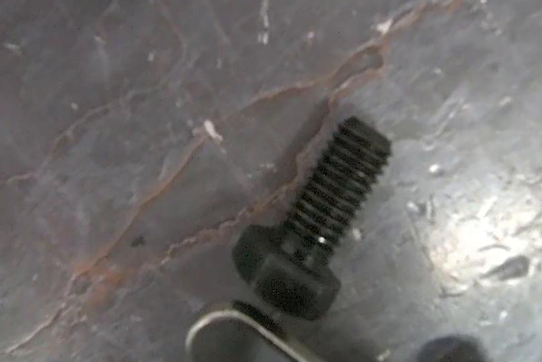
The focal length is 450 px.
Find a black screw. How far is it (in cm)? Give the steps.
Position in the image: (282, 255)
Edge pixels: (265, 300), (378, 131)
Span in pixels = sqrt((378 - 265)^2 + (300 - 131)^2) = 203 px
Actual span ≈ 3.2 cm
Depth = focal length * actual span / span in pixels = 450 * 3.2 / 203 = 7.1 cm
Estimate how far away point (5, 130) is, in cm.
8.8
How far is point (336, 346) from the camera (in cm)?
9.5
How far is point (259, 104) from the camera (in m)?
0.09
